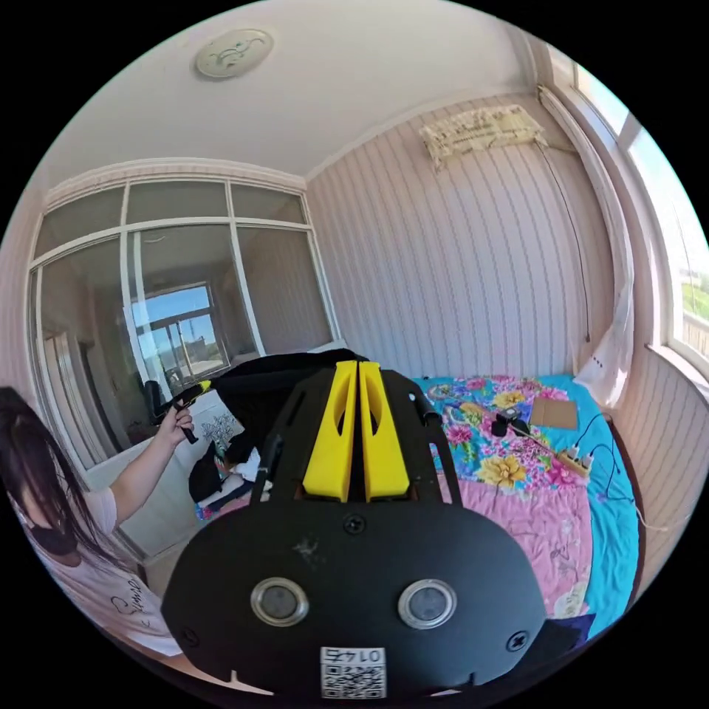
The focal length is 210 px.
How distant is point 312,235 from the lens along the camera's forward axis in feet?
6.677

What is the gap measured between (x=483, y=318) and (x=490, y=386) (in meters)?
0.575

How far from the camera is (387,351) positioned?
2.208m

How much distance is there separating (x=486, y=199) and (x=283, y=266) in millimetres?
1958

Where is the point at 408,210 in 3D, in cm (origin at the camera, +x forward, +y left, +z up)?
(150.4, -44.9, 132.9)

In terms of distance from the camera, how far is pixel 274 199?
64.66 inches

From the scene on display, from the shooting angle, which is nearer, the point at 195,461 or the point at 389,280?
the point at 195,461

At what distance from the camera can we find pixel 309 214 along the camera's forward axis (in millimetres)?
1963

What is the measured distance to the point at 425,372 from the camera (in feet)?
6.777

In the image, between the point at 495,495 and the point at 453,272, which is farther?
the point at 453,272

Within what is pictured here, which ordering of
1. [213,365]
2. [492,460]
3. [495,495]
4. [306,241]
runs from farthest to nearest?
[306,241], [213,365], [492,460], [495,495]

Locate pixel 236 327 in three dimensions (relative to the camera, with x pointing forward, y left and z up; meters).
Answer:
(1.660, 1.074, 0.314)

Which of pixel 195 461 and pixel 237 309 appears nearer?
pixel 195 461

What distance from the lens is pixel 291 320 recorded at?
205.5cm

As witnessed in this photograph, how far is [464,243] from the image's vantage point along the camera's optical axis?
54.65 inches

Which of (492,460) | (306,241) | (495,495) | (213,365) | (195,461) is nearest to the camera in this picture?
(495,495)

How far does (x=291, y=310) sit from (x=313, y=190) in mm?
1431

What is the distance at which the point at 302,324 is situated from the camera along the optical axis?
2.157 m

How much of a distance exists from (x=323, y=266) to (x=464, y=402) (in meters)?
1.980

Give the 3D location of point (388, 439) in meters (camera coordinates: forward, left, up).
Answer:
(0.073, -0.012, -0.028)

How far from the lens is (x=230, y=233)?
4.674 feet

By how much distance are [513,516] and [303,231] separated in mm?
2779

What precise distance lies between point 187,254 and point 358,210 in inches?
62.94
